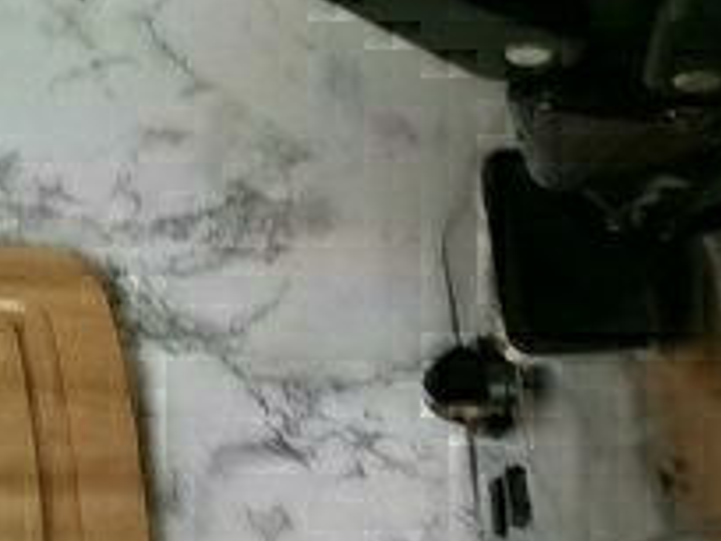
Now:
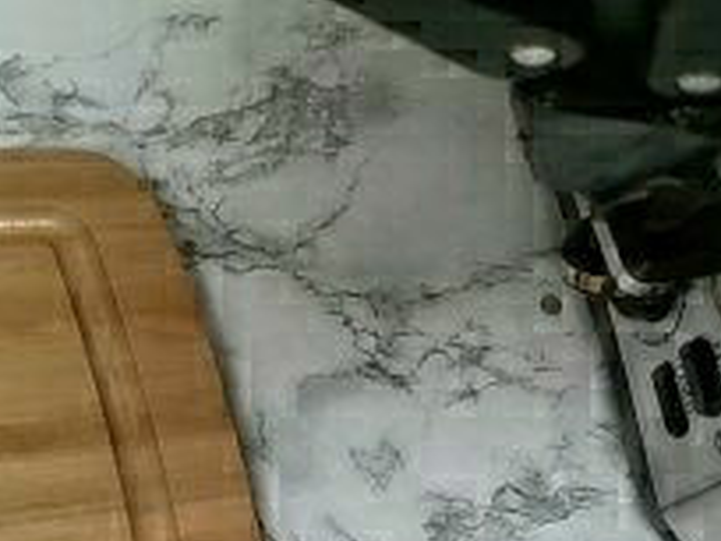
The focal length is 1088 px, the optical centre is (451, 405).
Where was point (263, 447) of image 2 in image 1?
[173, 502]
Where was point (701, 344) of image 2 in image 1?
[518, 471]
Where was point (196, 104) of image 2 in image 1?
[160, 206]
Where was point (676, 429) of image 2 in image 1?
[500, 532]
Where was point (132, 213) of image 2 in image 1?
[84, 303]
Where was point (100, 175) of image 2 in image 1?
[64, 267]
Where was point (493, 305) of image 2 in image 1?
[389, 399]
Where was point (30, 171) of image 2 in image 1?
[5, 260]
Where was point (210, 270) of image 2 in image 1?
[151, 348]
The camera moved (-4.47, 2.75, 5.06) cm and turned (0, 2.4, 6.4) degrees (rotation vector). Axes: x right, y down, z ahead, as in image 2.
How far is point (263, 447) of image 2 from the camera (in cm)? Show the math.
Match in image 1: (173, 502)
Lens distortion: small
Without the rotation = (173, 502) rotated by (0, -2.4, -6.4) degrees = (137, 536)
Disparity in x = 137 − 263 = -126 px
Pixels from centre = 137 − 451 = -314 px
Depth = (focal length × move right − pixels from centre × move ahead) ÷ disparity = (1088 × (-4.47) − (-314) × 5.06) ÷ (-126) = (-4863.36 − (-1588.84)) ÷ (-126) = -3274.52 ÷ (-126) = 26.0 cm
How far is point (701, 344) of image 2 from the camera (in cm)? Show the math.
Match in image 1: (518, 471)
Lens distortion: small
Without the rotation = (518, 471) rotated by (0, -2.4, -6.4) degrees = (479, 466)
Disparity in x = 479 − 701 = -222 px
Pixels from centre = 479 − 451 = 28 px
Depth = (focal length × move right − pixels from centre × move ahead) ÷ disparity = (1088 × (-4.47) − 28 × 5.06) ÷ (-222) = (-4863.36 − 141.68) ÷ (-222) = -5005.04 ÷ (-222) = 22.5 cm
